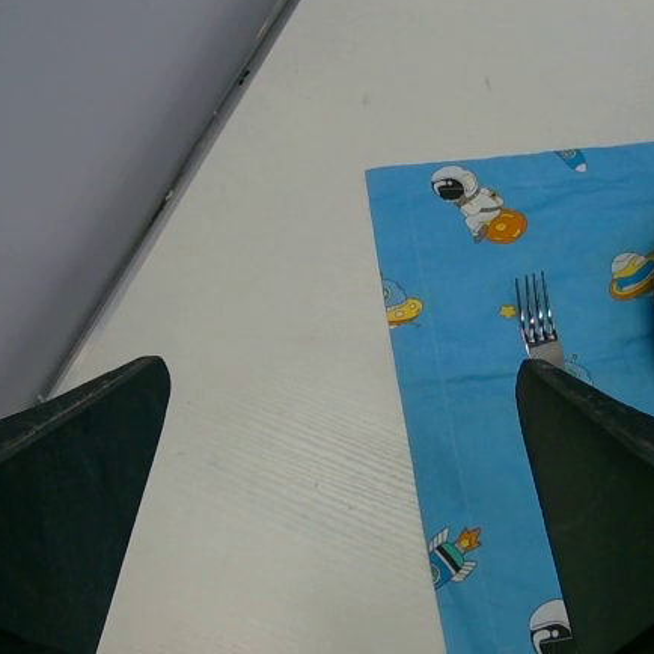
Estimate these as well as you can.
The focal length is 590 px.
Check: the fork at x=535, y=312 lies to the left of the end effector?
no
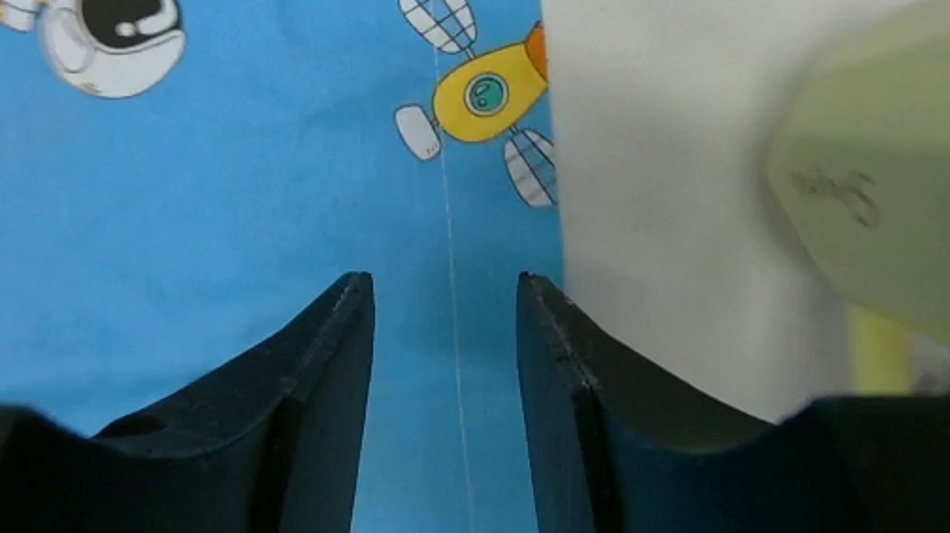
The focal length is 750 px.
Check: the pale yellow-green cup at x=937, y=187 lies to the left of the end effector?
no
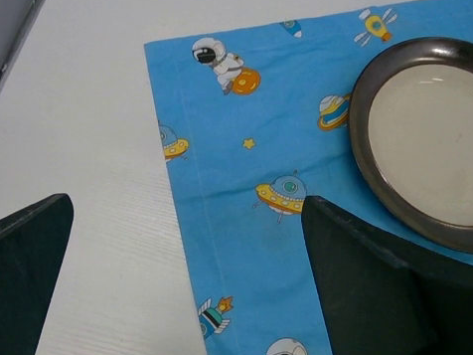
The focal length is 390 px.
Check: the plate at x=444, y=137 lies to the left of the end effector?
no
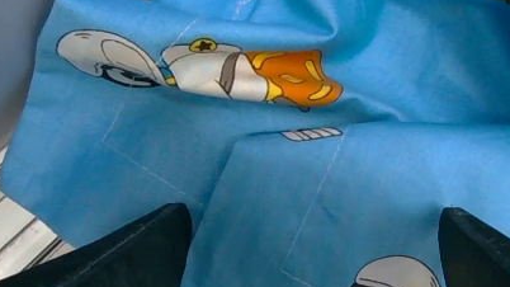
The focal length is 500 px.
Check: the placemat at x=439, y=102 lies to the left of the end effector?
no
